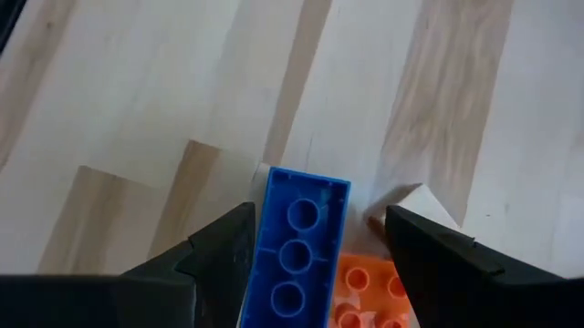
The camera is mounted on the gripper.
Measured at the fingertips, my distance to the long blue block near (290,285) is 27 millimetres.
